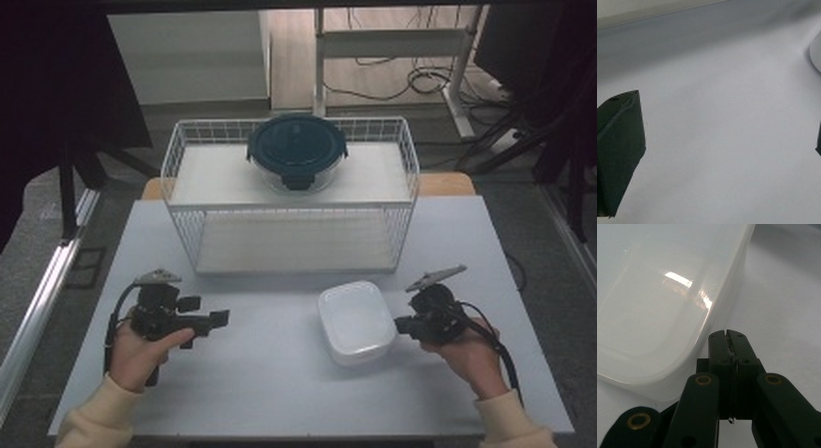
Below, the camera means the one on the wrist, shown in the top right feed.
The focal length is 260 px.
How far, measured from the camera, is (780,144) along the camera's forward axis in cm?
21.5

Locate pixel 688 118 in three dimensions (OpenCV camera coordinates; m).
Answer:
(-0.015, 0.005, 0.198)

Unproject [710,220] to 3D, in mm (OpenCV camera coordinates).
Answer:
(1, 72, 171)

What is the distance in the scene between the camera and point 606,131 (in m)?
0.08

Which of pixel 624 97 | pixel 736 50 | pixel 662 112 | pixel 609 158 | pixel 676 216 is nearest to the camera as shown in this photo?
pixel 609 158

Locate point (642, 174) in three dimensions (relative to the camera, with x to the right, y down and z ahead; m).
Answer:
(-0.044, 0.041, 0.170)

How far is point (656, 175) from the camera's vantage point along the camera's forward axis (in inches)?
6.77

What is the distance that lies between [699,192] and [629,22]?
0.468 ft

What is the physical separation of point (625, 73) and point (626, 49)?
22 mm

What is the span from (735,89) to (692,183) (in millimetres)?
90

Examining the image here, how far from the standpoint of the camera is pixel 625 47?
0.21 meters

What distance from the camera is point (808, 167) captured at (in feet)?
0.70

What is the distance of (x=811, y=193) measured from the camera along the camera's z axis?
20.5 cm

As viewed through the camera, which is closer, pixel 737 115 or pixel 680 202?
pixel 680 202

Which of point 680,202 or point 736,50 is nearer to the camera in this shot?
point 680,202

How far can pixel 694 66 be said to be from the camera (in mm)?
221

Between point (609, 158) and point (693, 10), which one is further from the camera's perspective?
point (693, 10)

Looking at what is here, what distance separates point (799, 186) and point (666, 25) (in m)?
0.17

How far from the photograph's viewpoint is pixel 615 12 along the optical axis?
0.647 ft

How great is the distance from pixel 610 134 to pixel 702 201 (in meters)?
0.11

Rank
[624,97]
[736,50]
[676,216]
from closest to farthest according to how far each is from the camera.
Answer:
1. [624,97]
2. [676,216]
3. [736,50]

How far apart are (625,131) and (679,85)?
0.398 feet

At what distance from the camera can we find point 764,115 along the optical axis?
22.2 cm
